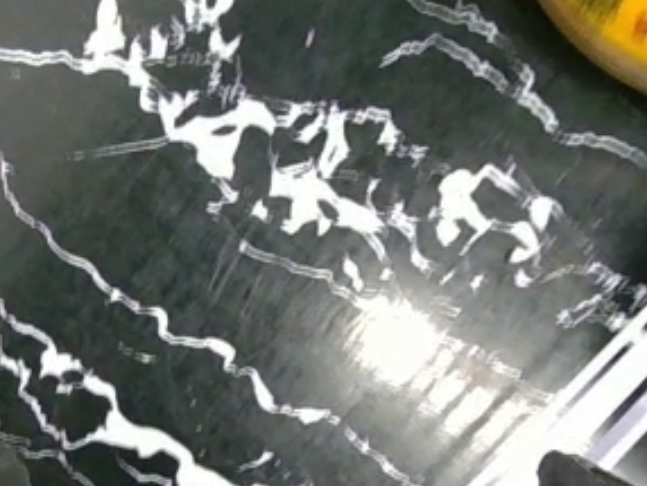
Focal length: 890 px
Q: Taking 16 centimetres as the threshold, is the point at [53, 331] beyond it from the camera?
A: Yes
Q: What's the z-distance of the point at [335, 23] from the camera? Measure in cm. A rough figure will do. Write numbers in words.
A: Thirty-one centimetres
Q: Is the point at [19, 328] at less than 10 centimetres from the camera?
A: No
Q: Are the camera and the point at [449, 478] separated by more than 72 centimetres?
A: No
Q: How far does the camera sit from the point at [537, 346]? Measure in cm. A rough figure will do. Write numbers in words.
A: Thirty centimetres
